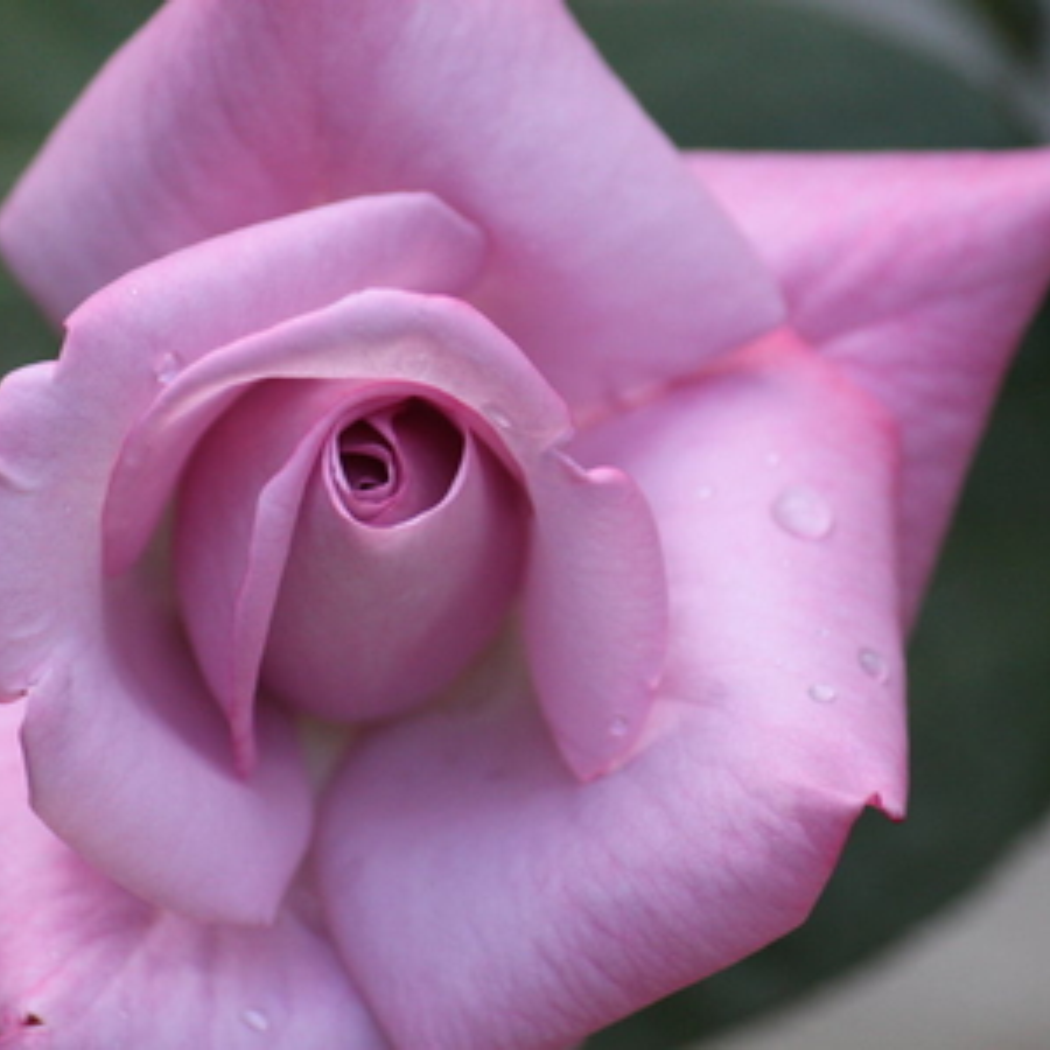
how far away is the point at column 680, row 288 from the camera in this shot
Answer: 18.5 cm.
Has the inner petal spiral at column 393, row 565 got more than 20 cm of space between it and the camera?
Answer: No.
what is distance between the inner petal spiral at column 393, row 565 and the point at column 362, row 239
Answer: 2.2 cm.
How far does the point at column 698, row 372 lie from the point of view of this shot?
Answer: 19.5 cm.
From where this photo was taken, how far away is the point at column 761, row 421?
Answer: 18.6 cm.
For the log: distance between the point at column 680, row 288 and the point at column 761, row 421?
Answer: 1.1 cm.
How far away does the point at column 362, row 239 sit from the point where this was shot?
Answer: 16.9 cm.
